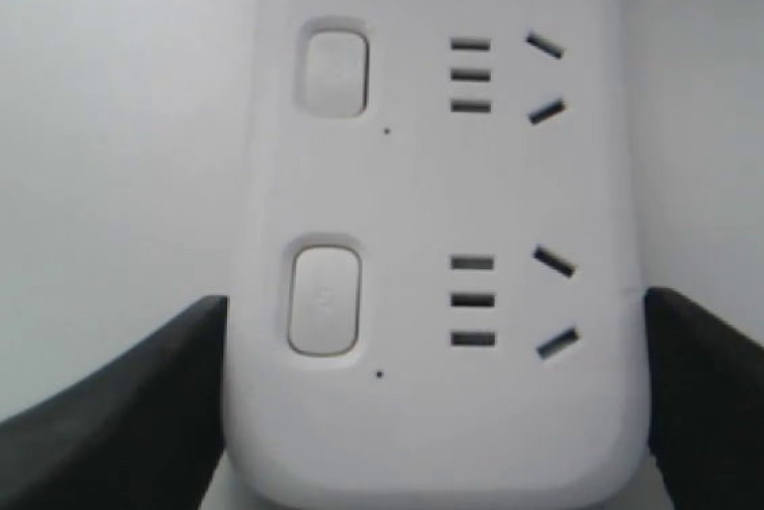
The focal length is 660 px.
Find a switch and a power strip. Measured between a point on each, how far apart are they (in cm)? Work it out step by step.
Switch: pixel (326, 287), depth: about 10.1 cm
Power strip: pixel (437, 349), depth: about 9.9 cm
Difference in the image plane: about 1.9 cm
Depth difference = 10.1 - 9.9 = 0.2 cm
Straight-line distance = sqrt(difference in the image plane^2 + depth difference^2) = sqrt(1.9^2 + 0.2^2) = 1.9 cm
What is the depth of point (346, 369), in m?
0.098
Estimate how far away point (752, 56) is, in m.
0.158
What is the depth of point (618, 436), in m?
0.099
